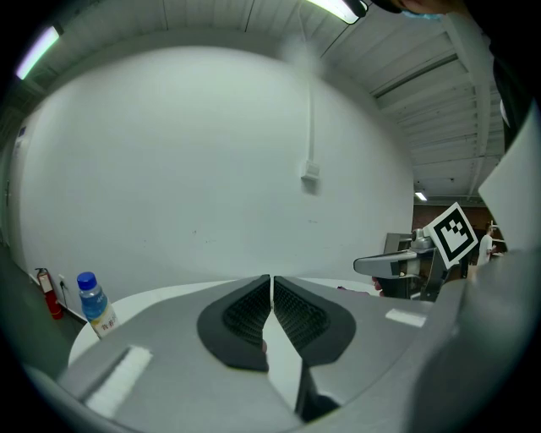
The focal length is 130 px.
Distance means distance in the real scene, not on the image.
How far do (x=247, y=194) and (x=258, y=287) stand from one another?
0.528m

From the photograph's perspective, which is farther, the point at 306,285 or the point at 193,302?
the point at 306,285

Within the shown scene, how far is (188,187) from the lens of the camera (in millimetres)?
500

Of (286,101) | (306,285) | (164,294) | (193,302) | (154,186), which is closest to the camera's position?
(193,302)

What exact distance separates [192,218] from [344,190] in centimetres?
90.0

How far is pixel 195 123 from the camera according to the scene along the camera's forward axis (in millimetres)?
484

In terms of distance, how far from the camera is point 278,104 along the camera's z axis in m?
0.609

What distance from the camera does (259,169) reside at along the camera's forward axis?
0.597m

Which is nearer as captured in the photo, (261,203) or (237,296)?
(237,296)

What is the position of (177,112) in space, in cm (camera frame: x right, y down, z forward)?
(-47.2, -52.0, 44.6)

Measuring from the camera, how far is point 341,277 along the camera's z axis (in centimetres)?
81.2

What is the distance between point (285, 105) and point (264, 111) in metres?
0.155

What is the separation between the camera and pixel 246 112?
0.558 meters

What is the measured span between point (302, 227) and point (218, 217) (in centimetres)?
43.3

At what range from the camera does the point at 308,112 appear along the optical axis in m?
0.674

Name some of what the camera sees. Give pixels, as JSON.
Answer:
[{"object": "blue cap", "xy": [86, 281]}]

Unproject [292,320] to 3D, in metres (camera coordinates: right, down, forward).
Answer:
(0.016, 0.078, 0.078)

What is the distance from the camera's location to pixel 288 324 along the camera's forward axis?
82 millimetres
